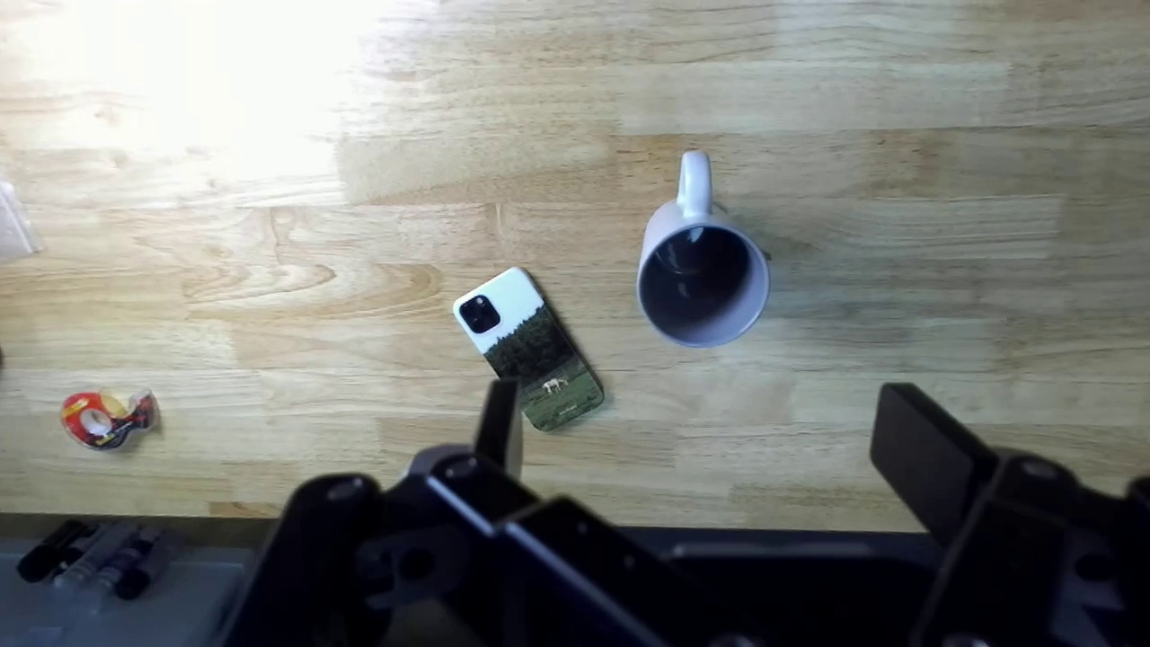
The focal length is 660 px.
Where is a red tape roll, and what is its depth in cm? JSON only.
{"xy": [96, 420], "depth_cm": 63.7}
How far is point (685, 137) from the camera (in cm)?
50.9
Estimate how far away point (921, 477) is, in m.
0.139
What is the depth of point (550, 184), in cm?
53.1
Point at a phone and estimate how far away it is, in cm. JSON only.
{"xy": [530, 348], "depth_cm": 57.8}
